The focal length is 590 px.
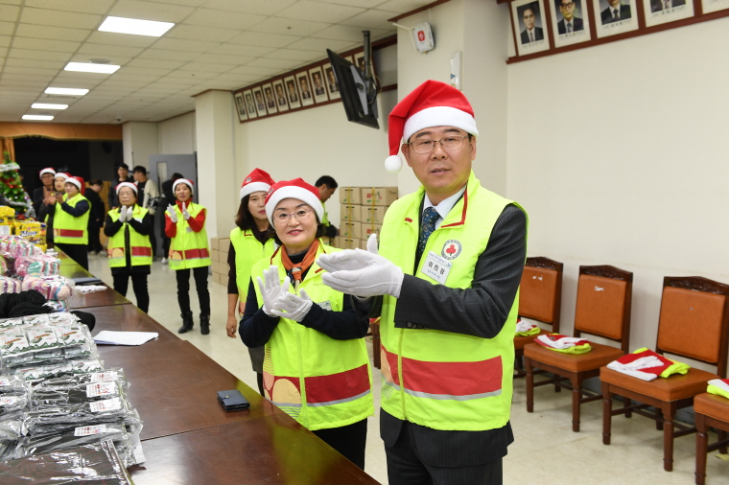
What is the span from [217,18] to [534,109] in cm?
286

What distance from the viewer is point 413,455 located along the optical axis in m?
1.51

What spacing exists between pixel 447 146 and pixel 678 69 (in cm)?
276

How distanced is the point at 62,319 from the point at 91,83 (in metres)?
7.71

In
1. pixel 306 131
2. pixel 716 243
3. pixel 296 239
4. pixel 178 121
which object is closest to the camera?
pixel 296 239

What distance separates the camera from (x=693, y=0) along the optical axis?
3381 mm

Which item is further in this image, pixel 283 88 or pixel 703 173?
pixel 283 88

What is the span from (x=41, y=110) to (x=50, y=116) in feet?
2.84

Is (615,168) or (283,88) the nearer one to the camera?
(615,168)

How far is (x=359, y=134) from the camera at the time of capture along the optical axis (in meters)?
6.75

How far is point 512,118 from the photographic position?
475cm

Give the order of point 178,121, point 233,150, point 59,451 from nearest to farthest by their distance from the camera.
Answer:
1. point 59,451
2. point 233,150
3. point 178,121

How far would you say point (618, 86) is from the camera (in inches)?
152

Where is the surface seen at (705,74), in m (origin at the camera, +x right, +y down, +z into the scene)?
(1.95, -0.96, 3.38)

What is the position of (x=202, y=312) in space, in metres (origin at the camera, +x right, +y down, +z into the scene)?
(-1.59, 0.69, 5.84)

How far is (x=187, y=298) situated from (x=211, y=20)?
2618mm

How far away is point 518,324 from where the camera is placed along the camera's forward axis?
399 centimetres

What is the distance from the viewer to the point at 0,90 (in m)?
9.10

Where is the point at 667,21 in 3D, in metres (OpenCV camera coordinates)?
(1.81, -1.32, 3.54)

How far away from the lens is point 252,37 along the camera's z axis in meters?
5.93

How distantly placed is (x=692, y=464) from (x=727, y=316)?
2.53ft

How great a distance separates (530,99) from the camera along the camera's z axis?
4.57 meters
